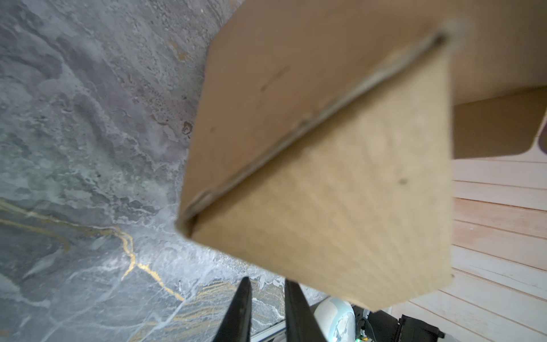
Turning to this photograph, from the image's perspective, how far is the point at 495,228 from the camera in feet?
1.75

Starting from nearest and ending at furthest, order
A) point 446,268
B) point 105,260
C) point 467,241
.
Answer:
point 446,268 < point 105,260 < point 467,241

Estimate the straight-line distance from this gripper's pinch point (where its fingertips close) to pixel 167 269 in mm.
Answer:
89

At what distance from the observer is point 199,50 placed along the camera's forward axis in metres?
0.14

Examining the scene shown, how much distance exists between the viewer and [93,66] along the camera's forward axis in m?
0.10

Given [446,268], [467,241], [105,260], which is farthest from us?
[467,241]

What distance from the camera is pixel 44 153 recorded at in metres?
0.10

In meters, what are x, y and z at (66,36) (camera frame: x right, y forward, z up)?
(-0.102, 0.096, 0.065)

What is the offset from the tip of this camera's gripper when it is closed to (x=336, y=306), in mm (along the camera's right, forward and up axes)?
(108, 207, -144)

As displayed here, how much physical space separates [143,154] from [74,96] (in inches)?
1.61

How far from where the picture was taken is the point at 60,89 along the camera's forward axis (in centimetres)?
9.7

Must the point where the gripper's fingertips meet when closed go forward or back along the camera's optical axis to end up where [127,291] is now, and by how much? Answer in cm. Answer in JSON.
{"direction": "forward", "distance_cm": 3.1}

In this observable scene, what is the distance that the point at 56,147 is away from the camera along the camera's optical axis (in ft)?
0.32

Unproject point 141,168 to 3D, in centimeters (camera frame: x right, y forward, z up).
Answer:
(-8.2, 12.4, 0.4)

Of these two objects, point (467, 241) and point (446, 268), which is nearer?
point (446, 268)

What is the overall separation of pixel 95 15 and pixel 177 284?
167 mm

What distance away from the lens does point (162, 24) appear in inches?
4.84

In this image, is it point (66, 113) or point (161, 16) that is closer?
point (66, 113)

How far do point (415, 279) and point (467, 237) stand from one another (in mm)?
716

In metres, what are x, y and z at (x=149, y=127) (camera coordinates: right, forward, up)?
(-0.077, 0.124, 0.029)

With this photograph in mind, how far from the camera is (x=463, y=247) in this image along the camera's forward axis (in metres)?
0.57

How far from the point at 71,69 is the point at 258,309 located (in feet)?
0.78

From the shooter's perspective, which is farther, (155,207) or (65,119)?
(155,207)

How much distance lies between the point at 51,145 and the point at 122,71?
0.169ft

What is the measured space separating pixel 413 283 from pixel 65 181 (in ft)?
0.62

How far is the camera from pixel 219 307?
176 mm

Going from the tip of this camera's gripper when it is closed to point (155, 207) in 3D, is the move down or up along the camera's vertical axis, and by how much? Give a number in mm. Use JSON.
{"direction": "up", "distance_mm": 29}
